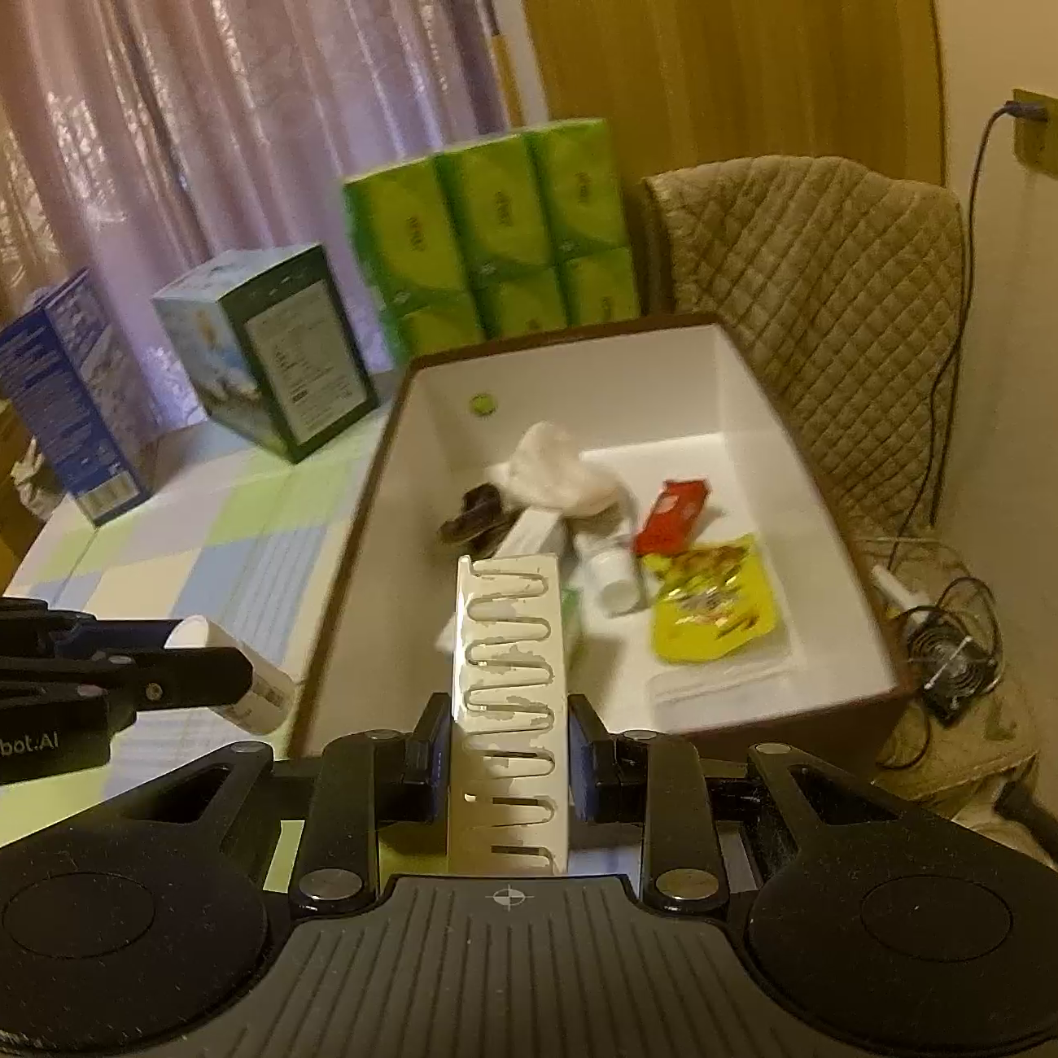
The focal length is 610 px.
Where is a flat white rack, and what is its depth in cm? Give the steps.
Pixel: (510, 701)
Edge pixels: (451, 713), (566, 714)
Apparent size = sqrt((566 - 451)^2 + (714 - 713)^2) = 115 px
True size: about 2.5 cm
Distance = focal length * true size / apparent size = 610 * 2.5 / 115 = 13.3 cm
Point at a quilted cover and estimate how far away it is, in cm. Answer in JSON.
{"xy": [836, 310], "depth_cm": 60.2}
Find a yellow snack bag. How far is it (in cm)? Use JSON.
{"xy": [714, 603], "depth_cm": 36.1}
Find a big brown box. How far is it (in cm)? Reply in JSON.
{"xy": [363, 523], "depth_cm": 33.3}
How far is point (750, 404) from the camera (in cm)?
38.1
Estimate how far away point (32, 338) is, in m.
0.48
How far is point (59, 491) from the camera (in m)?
1.11
